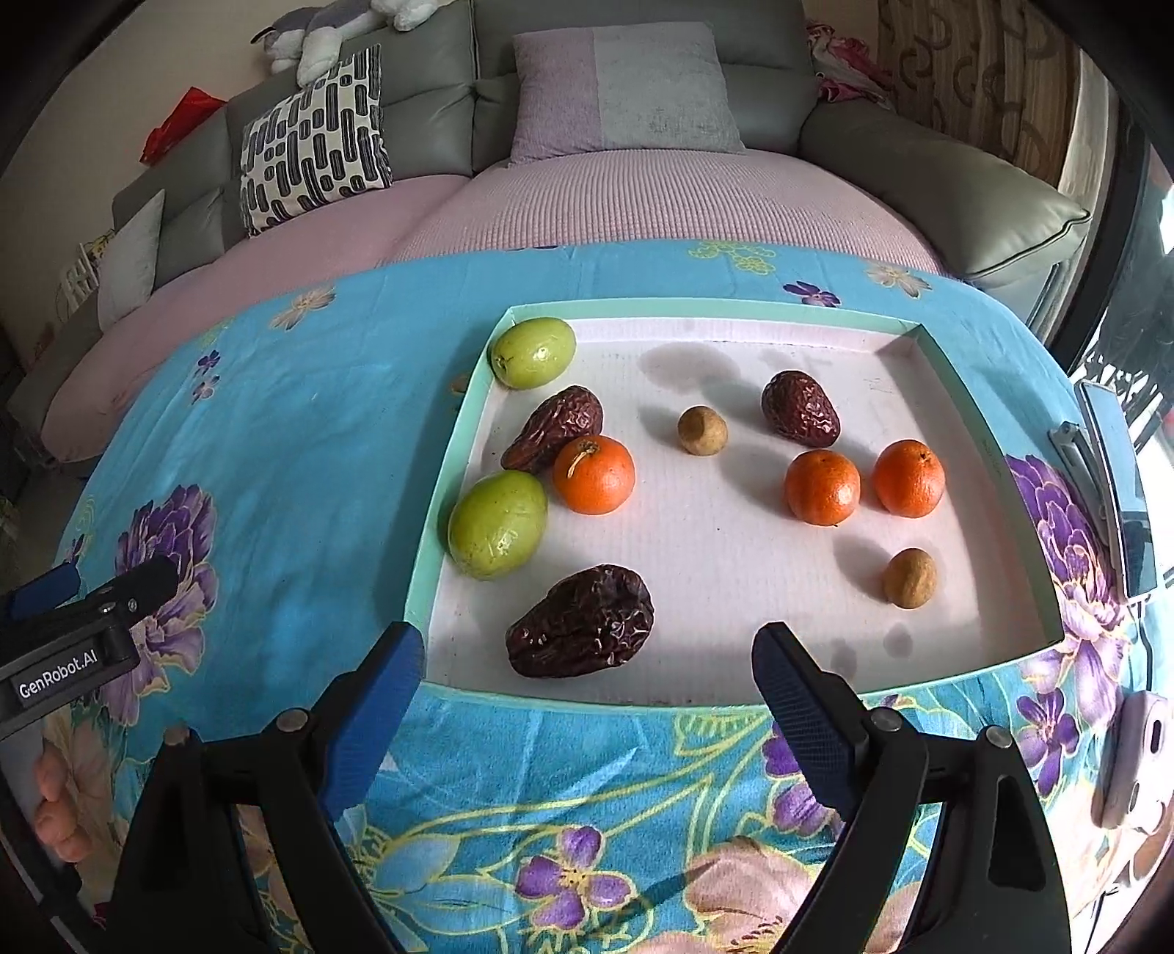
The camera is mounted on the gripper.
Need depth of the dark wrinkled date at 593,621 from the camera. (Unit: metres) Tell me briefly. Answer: Roughly 0.148 metres.
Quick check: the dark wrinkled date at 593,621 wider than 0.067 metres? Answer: No
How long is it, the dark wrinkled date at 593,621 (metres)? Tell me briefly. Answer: Approximately 0.055 metres.
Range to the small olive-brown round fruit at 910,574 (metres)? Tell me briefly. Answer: The camera is 0.150 metres from the small olive-brown round fruit at 910,574.
